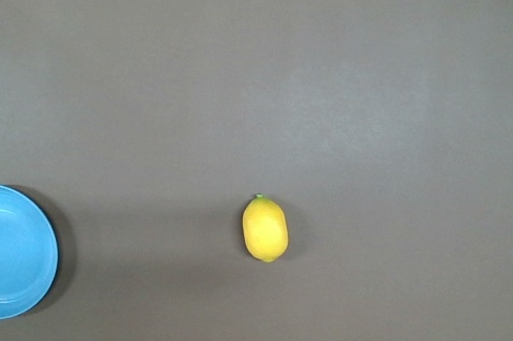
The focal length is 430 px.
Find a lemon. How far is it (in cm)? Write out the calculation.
Position in the image: (265, 231)
Opposite edges: (262, 194), (268, 262)
Apparent span = √((268 - 262)² + (262 - 194)²) = 68 px
True span ≈ 9.1 cm
Depth = focal length · true span / apparent span = 430 · 9.1 / 68 = 57.5 cm
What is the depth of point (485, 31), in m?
0.58
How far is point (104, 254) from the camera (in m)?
0.62
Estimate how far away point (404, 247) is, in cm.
60.8
